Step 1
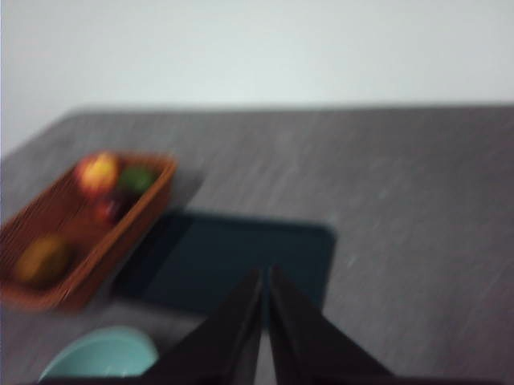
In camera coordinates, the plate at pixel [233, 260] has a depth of 47.5 cm.
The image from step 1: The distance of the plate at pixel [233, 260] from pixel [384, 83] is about 45.5 cm.
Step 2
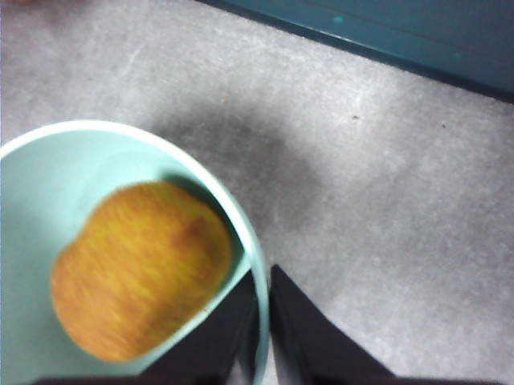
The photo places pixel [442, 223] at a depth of 14.5 cm.
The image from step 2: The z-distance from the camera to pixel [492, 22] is 14.0 cm.
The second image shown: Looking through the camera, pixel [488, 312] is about 14.0 cm away.
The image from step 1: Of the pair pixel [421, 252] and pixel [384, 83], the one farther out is pixel [384, 83].
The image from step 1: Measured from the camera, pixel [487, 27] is 58.2 cm away.
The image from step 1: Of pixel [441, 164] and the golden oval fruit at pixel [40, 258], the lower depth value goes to the golden oval fruit at pixel [40, 258].
